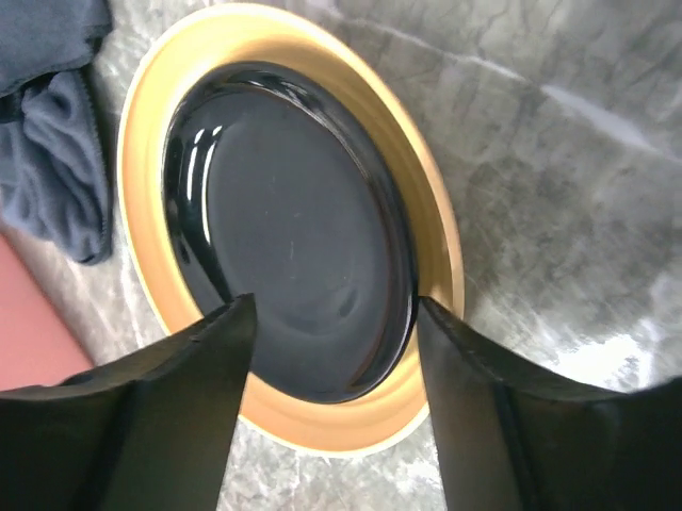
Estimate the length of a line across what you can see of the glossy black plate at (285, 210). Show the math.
True span: about 14.1 cm
Edges: (221, 68), (358, 395)
Apparent span = sqrt((358 - 221)^2 + (395 - 68)^2) = 355 px
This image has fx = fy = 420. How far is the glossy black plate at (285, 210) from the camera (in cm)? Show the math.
Distance from the camera = focal length * true span / apparent span = 420 * 14.1 / 355 = 16.7 cm
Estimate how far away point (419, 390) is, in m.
0.164
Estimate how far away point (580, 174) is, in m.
0.128
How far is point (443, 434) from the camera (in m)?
0.107
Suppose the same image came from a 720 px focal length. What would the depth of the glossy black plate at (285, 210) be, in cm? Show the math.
Distance from the camera = focal length * true span / apparent span = 720 * 14.1 / 355 = 28.6 cm
